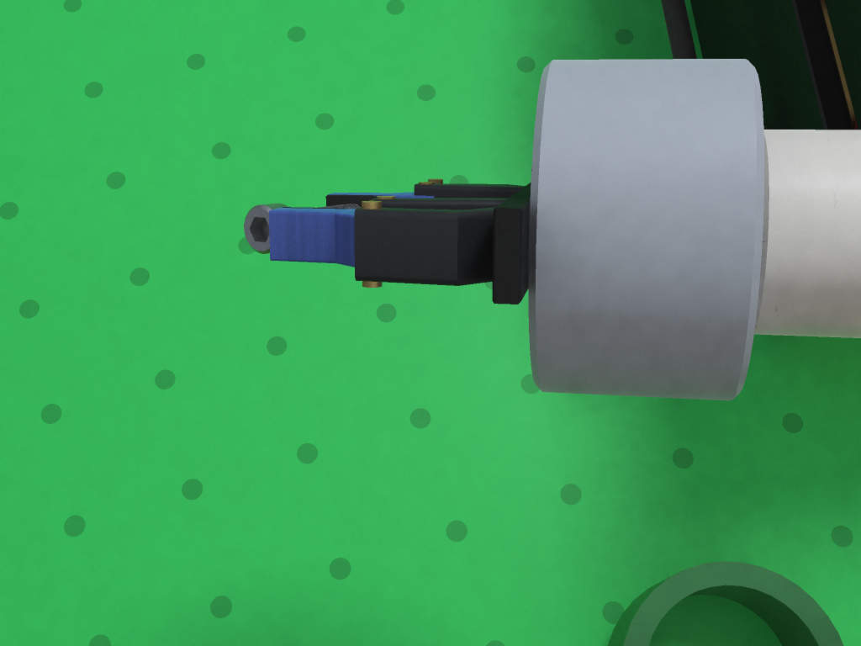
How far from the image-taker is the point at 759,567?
0.464 metres

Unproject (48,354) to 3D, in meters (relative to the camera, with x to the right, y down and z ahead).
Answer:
(-0.193, 0.016, 0.548)

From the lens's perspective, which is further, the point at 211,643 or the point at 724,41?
the point at 724,41

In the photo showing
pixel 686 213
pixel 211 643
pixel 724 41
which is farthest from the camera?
pixel 724 41

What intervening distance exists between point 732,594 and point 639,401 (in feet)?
0.334

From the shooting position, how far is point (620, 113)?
0.239 meters

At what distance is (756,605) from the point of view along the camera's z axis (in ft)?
1.608

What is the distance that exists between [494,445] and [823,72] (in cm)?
22.5

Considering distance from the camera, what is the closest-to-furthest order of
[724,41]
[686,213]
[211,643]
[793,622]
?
[686,213]
[793,622]
[211,643]
[724,41]

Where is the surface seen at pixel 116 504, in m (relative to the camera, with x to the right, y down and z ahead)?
(-0.152, 0.088, 0.523)

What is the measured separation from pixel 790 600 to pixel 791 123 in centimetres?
20.6

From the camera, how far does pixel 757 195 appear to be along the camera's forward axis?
228 mm

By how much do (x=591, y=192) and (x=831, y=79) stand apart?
0.258 meters

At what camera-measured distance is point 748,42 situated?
1.694ft

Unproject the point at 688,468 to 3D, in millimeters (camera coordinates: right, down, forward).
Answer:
(125, 71, 527)

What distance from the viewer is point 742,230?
22.9 cm

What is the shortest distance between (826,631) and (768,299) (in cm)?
26.1

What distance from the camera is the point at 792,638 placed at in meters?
0.482

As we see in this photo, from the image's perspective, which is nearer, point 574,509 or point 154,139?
point 574,509

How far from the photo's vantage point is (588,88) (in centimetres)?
24.6

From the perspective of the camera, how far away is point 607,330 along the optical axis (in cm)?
24.2

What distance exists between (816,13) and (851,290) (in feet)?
0.830

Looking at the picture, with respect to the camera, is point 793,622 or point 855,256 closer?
point 855,256
